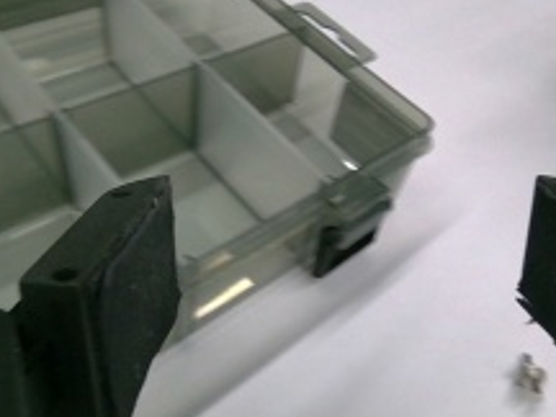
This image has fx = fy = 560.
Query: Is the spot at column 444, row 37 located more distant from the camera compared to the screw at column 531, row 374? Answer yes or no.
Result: Yes.
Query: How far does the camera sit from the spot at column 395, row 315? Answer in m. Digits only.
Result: 0.184
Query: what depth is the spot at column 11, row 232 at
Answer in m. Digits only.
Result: 0.181
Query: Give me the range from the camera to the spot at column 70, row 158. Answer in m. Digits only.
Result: 0.170
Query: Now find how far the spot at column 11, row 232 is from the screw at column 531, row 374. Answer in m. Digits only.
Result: 0.170
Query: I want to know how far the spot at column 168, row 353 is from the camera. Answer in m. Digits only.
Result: 0.166
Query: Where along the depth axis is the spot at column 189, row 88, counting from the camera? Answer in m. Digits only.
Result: 0.190
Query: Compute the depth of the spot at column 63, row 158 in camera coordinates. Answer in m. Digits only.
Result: 0.176
